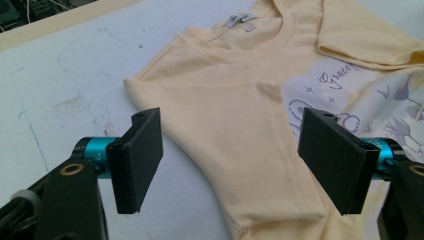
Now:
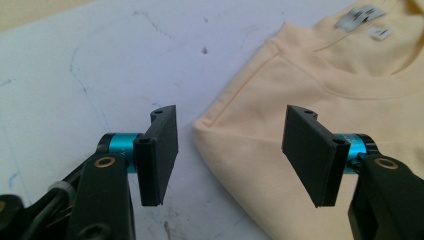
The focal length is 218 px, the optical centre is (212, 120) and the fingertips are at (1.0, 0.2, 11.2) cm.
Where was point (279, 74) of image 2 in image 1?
[180, 52]
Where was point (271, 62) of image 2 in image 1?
[176, 47]
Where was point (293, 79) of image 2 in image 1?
[188, 54]
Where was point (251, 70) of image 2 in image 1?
[163, 52]
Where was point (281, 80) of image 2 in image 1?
[181, 55]
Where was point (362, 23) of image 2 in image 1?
[239, 23]
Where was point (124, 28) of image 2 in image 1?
[93, 38]
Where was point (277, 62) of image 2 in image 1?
[180, 46]
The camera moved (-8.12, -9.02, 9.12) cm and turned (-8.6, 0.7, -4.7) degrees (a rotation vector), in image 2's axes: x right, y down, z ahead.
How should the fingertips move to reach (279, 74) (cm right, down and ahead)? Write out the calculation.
Same point in image 1: (180, 52)
Lens distortion: small
With the camera's turn undone = (180, 52) rotated by (8.6, -0.7, 4.7) degrees = (183, 11)
Shift in x = 183 - 279 = -96 px
Pixels from centre = 183 - 212 = -29 px
Depth = (focal length * move right - pixels from centre * move ahead) / shift = (218 * (-8.12) - (-29) * 9.12) / (-96) = (-1770.16 - (-264.48)) / (-96) = -1505.68 / (-96) = 15.7 cm
Right of the camera = (x - centre x) * depth / focal length = (279 - 212) * 15.7 / 218 = 4.8 cm
Down from the camera = (y - centre y) * depth / focal length = (74 - 120) * 15.7 / 218 = -3.3 cm
From the fingertips = (right, down, depth) - fingertips = (4.8, -3.3, 15.7) - (1.0, 0.2, 11.2) = (3.8, -3.5, 4.5) cm
Between the fingers? no
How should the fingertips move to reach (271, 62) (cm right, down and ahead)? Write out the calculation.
Same point in image 1: (176, 47)
Lens distortion: small
With the camera's turn undone = (176, 47) rotated by (8.6, -0.7, 4.7) degrees = (179, 5)
Shift in x = 179 - 271 = -92 px
Pixels from centre = 179 - 212 = -33 px
Depth = (focal length * move right - pixels from centre * move ahead) / shift = (218 * (-8.12) - (-33) * 9.12) / (-92) = (-1770.16 - (-300.96)) / (-92) = -1469.2 / (-92) = 16.0 cm
Right of the camera = (x - centre x) * depth / focal length = (271 - 212) * 16.0 / 218 = 4.3 cm
Down from the camera = (y - centre y) * depth / focal length = (62 - 120) * 16.0 / 218 = -4.3 cm
From the fingertips = (right, down, depth) - fingertips = (4.3, -4.3, 16.0) - (1.0, 0.2, 11.2) = (3.3, -4.5, 4.8) cm
Between the fingers? no
